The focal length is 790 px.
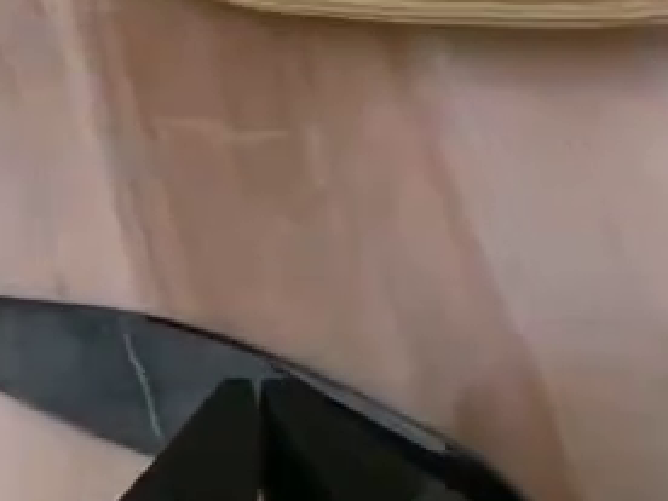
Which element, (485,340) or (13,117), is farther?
(13,117)

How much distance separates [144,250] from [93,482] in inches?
1.50

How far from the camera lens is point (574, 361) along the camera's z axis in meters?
0.106

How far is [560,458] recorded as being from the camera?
104mm

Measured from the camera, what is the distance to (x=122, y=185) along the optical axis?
130 mm

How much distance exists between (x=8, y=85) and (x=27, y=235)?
31 millimetres

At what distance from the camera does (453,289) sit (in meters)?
0.113

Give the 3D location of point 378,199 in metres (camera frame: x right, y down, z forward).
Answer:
(0.006, -0.007, 0.119)

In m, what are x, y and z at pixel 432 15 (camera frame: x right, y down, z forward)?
(0.014, -0.034, 0.120)

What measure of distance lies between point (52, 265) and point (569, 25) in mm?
87

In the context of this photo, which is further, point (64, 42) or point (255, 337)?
point (64, 42)

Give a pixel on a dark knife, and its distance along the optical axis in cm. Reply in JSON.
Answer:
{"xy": [6, 337], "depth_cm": 12.8}

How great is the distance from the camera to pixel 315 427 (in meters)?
0.087

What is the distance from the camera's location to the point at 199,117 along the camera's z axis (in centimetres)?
12.9

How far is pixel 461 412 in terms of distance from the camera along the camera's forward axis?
10.8 centimetres

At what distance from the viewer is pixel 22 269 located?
13.1 centimetres

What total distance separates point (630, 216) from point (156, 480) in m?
0.070
